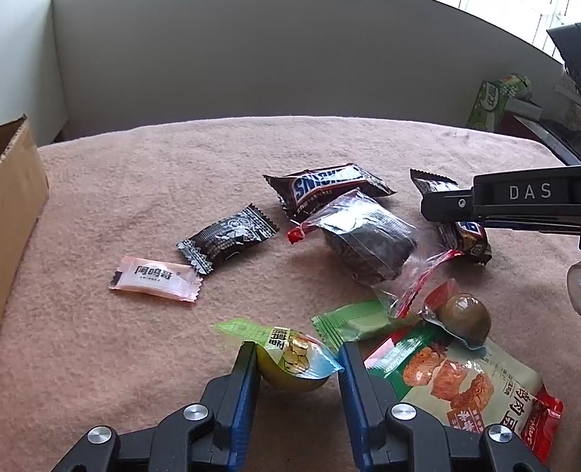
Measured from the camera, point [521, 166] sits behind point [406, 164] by 5.1 cm.
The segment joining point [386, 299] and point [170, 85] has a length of 68.5 cm.
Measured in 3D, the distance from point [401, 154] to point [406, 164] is 1.7 cm.
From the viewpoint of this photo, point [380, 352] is 12.4 cm away.
